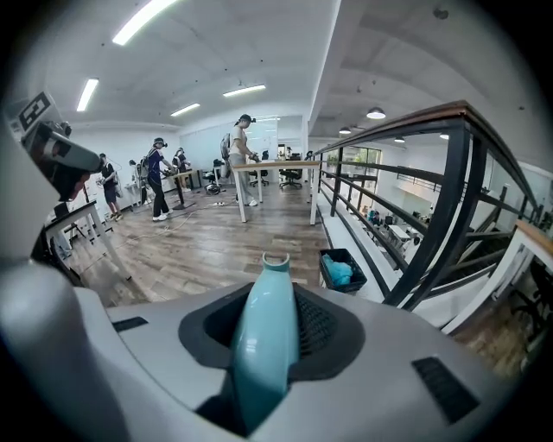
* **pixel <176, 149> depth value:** 15.1 feet.
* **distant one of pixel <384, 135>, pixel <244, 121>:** Pixel <244, 121>.
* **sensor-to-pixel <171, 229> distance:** 5.5 feet.
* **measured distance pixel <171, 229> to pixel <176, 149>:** 17.1 feet.
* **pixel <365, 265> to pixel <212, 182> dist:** 17.1 feet.
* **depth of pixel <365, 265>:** 2.3 feet.
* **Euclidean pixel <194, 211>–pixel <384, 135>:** 9.1 feet.
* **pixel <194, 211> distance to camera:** 7.5 feet.
